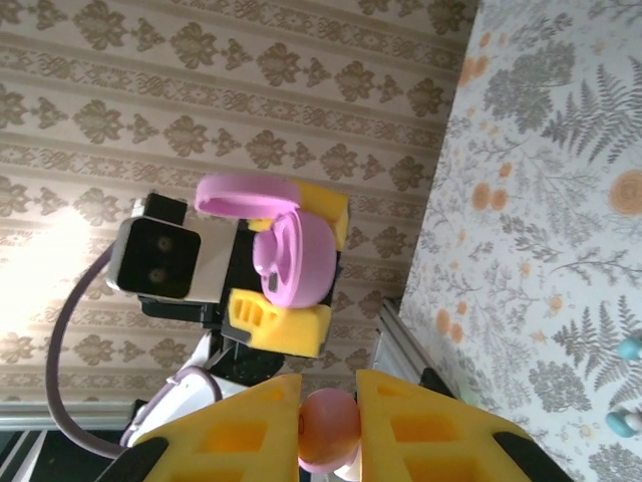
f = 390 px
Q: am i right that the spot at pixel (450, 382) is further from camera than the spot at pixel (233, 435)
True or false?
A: True.
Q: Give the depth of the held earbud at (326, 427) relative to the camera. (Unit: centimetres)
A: 8.3 centimeters.
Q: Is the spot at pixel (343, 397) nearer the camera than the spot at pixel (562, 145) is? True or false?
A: True.
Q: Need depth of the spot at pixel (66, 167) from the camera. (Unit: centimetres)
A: 63.7 centimeters.
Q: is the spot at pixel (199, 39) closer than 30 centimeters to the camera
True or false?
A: False.
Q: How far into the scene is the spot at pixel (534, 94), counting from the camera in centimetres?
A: 47.5 centimeters.
